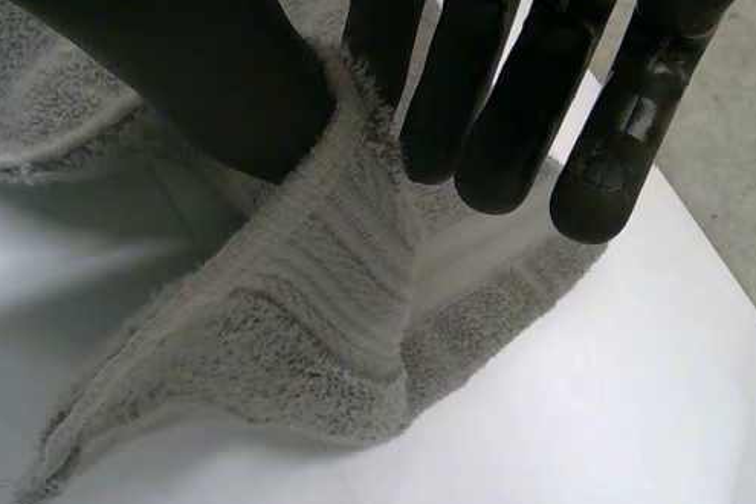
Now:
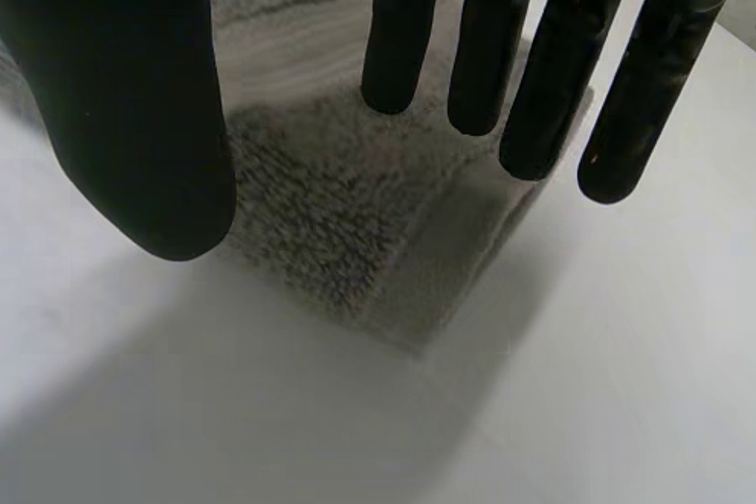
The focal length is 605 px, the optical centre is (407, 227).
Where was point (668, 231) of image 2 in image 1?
[588, 434]
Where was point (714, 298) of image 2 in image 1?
[606, 499]
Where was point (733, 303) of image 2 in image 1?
out of view
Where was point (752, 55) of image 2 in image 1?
[702, 241]
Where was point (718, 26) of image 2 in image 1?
[682, 207]
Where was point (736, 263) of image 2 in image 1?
[632, 467]
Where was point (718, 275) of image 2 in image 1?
[615, 478]
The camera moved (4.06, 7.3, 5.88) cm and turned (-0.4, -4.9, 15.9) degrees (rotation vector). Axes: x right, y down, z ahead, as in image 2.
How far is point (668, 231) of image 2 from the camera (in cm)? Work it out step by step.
In image 1: (588, 434)
Lens distortion: small
With the camera's turn undone = (588, 434) rotated by (0.4, 4.9, -15.9) degrees = (696, 370)
Parallax in y = 370 - 231 = 139 px
Pixels from centre = 370 - 227 = 143 px
Depth = (focal length · move down - pixels from centre · move ahead) / parallax = (605 · 7.3 - 143 · 5.88) / 139 = (4416.5 - 840.84) / 139 = 3575.66 / 139 = 25.7 cm
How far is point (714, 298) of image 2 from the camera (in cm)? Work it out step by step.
In image 1: (606, 499)
Lens distortion: small
With the camera's turn undone = (606, 499) rotated by (0.4, 4.9, -15.9) degrees = (734, 430)
Parallax in y = 430 - 298 = 132 px
Pixels from centre = 430 - 227 = 203 px
Depth = (focal length · move down - pixels from centre · move ahead) / parallax = (605 · 7.3 - 203 · 5.88) / 132 = (4416.5 - 1193.64) / 132 = 3222.86 / 132 = 24.4 cm
